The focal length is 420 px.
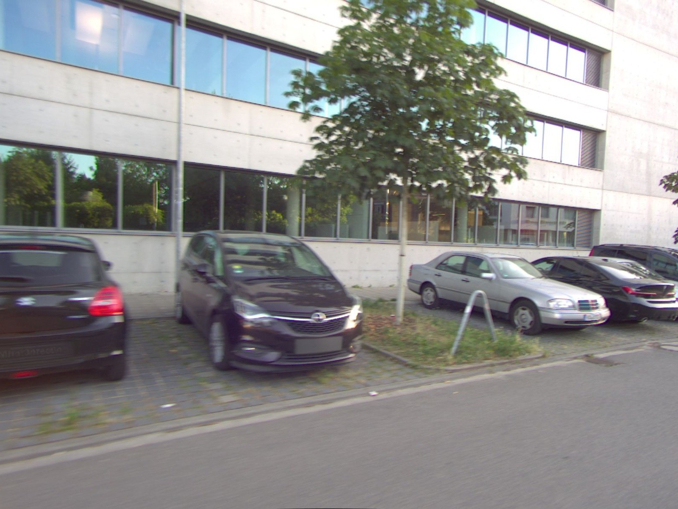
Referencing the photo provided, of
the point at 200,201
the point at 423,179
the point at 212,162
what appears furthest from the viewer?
the point at 200,201

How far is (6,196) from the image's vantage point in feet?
64.0

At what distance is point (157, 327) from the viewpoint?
6848 mm

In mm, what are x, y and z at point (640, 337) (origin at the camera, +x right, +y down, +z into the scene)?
(5821, 1539, 8172)

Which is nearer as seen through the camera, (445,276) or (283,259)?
(283,259)

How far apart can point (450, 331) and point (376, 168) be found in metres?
2.58

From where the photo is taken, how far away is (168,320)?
7265 millimetres

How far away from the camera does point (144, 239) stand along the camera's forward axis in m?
10.1

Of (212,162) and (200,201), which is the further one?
(200,201)

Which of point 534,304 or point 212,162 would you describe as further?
point 212,162

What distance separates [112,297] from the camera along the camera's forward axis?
4.17 metres

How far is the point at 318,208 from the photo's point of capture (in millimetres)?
7593

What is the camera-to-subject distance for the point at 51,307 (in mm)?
3748

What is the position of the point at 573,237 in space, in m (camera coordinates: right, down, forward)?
(10.92, -0.75, 19.66)

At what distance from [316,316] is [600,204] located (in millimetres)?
19819

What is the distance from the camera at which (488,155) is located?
6.49m

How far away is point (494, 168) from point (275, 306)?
4.18 metres

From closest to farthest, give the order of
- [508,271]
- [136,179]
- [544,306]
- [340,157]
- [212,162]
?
[340,157]
[544,306]
[508,271]
[212,162]
[136,179]

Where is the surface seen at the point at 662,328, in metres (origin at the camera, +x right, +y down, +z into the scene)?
(7.00, 1.55, 9.19)

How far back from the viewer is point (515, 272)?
28.7 feet

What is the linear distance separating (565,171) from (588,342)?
13433mm

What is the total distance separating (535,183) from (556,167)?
1.43 m

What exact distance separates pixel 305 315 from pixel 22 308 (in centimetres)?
260
